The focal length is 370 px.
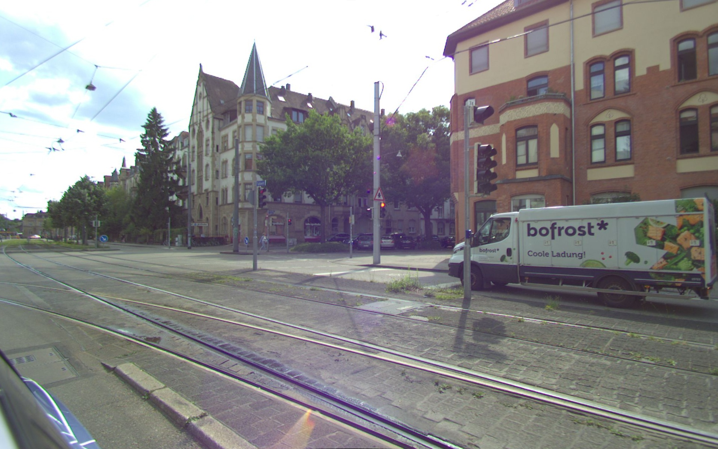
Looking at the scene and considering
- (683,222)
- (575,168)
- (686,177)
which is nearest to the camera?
(683,222)

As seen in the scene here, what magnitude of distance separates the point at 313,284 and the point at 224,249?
128 feet

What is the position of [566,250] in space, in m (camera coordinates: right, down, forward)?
(5.04, 0.62, 8.82)

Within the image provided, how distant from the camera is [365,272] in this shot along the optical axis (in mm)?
17157

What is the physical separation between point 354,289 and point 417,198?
118 feet

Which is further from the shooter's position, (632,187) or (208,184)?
(208,184)

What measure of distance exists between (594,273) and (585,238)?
0.79 m

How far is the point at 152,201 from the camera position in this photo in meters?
55.4

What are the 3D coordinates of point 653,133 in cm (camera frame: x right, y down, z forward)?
(1458, -423, 1811)

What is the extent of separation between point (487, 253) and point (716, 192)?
14.3 meters

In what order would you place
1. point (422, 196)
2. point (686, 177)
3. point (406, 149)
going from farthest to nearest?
point (406, 149)
point (422, 196)
point (686, 177)

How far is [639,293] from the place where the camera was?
7.77m

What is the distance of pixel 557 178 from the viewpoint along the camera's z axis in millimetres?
19156

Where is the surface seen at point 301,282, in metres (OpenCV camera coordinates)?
(-1.77, 1.95, 12.66)

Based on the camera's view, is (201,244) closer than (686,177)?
No

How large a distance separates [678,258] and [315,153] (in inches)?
1133

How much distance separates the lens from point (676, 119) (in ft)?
57.9

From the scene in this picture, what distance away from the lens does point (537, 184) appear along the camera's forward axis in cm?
1984

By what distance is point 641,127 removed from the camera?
60.4ft

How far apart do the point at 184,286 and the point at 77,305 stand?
3.41 metres

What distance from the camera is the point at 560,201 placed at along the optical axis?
751 inches

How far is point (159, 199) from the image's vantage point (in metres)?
57.6

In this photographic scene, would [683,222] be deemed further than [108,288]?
No
